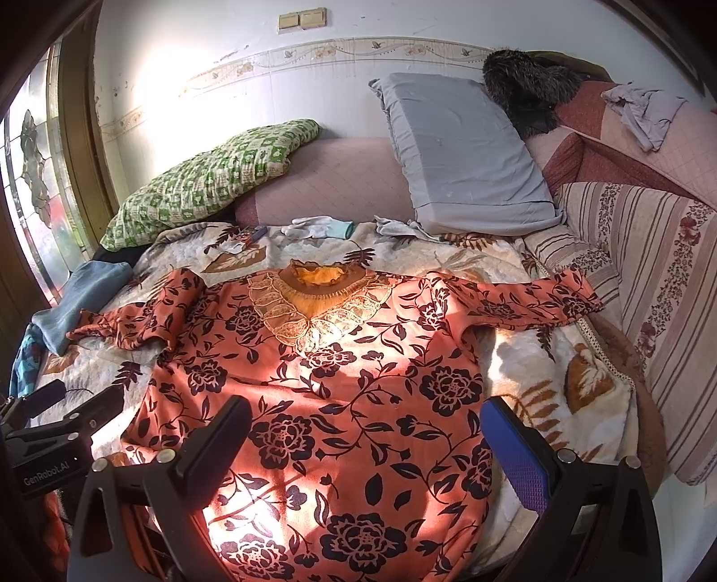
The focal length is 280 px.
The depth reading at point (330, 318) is 0.43 m.
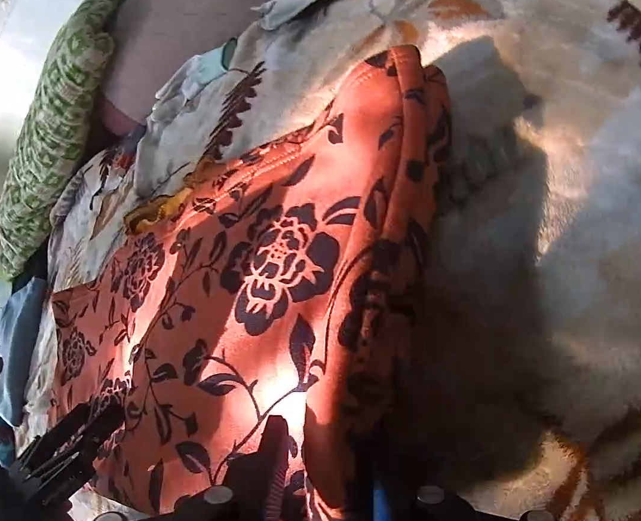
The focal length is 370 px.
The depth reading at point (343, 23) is 0.31 m.
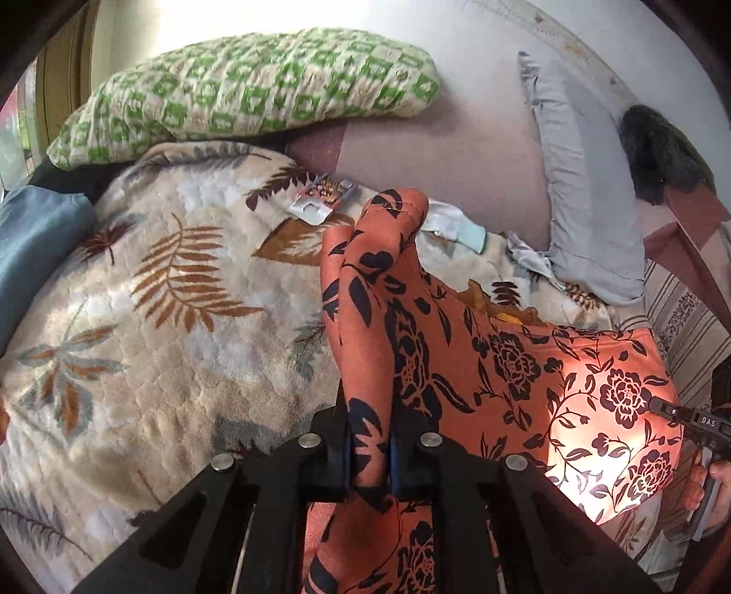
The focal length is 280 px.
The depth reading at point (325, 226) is 0.36 m.
